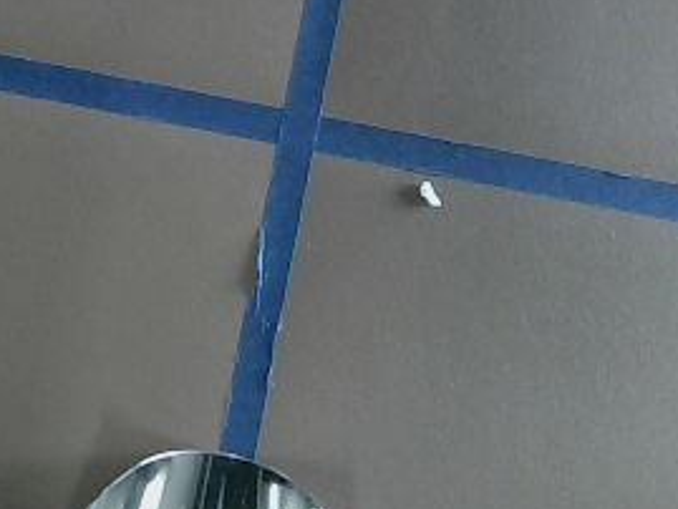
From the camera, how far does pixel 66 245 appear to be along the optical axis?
307 millimetres

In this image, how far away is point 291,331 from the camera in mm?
318

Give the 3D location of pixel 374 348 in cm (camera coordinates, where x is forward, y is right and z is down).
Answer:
(32.2, 0.9, 2.5)

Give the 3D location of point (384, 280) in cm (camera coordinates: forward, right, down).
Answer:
(32.2, 1.2, 0.7)

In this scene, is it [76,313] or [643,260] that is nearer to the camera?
[76,313]

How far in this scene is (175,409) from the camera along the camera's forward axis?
0.313 meters

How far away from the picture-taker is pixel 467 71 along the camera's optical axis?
12.76 inches

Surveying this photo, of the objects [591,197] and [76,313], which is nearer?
[76,313]

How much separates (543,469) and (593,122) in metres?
0.095

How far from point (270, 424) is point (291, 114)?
0.273 ft

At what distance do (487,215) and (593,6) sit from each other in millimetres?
65

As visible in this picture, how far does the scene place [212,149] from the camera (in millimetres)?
313

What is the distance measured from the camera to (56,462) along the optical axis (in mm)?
309

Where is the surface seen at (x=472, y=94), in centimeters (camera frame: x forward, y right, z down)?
(32.5, 3.6, -4.4)

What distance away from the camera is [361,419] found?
1.055ft

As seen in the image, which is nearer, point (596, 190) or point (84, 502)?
point (84, 502)

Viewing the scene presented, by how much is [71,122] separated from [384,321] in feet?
0.328

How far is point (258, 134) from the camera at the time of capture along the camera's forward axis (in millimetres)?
315

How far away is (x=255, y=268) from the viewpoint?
316 mm

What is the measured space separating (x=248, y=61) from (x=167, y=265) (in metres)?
0.060

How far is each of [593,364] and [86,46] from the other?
0.162 m
